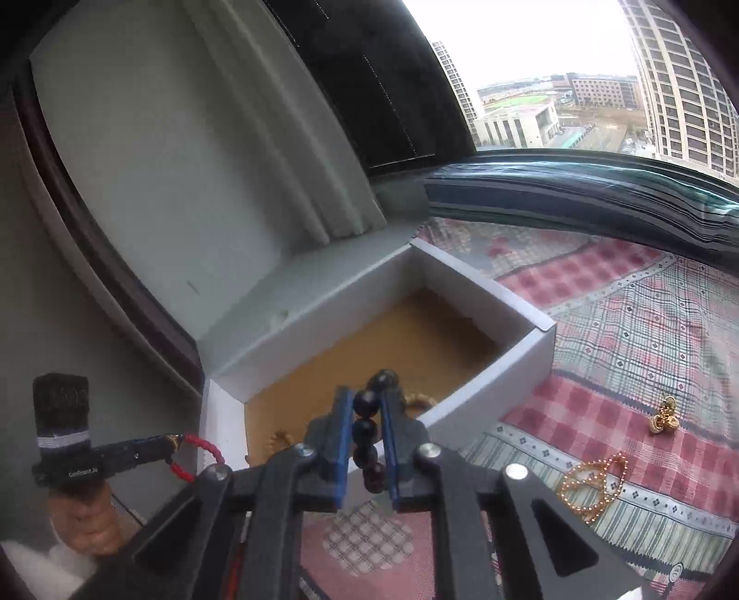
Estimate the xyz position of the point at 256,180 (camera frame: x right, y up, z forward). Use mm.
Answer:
(-399, 508, 909)

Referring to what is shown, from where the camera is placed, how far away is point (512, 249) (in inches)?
19.75

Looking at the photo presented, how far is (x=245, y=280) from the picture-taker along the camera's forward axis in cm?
101.6

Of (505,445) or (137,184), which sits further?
(137,184)

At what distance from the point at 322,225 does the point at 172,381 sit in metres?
0.740

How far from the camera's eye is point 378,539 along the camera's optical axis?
0.254 meters

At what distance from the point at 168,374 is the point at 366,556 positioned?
0.809 m

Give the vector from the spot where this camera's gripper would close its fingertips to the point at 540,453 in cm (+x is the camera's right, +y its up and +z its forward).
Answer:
(19.5, -11.5, 11.7)

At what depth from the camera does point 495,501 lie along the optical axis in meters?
0.061

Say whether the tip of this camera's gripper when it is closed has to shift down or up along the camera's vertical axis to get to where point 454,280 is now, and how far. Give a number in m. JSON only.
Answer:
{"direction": "up", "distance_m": 0.092}

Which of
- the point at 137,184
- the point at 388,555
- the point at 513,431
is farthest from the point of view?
the point at 137,184

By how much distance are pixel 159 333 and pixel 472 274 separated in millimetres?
907

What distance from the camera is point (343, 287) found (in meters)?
0.493

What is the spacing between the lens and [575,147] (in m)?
0.441

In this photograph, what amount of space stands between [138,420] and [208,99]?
1065mm

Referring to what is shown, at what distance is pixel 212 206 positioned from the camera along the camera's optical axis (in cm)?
84.9

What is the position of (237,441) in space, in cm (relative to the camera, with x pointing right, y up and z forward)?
(-22.6, -21.9, 43.6)

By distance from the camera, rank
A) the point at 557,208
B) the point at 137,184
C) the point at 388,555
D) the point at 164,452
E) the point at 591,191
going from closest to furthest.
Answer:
the point at 164,452, the point at 388,555, the point at 591,191, the point at 557,208, the point at 137,184

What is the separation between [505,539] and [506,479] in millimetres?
18

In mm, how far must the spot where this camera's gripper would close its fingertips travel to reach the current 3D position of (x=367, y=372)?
328

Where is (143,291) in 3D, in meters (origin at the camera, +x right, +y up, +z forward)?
(-0.761, 0.092, 0.760)

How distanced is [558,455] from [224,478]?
0.325 meters

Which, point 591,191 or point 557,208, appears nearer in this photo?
point 591,191

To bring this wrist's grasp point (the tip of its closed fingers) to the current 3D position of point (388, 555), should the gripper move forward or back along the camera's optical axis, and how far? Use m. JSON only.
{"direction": "forward", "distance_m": 0.106}

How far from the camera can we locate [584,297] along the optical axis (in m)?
0.351

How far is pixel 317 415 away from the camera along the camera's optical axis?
43.2 centimetres

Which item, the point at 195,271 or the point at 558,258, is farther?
the point at 195,271
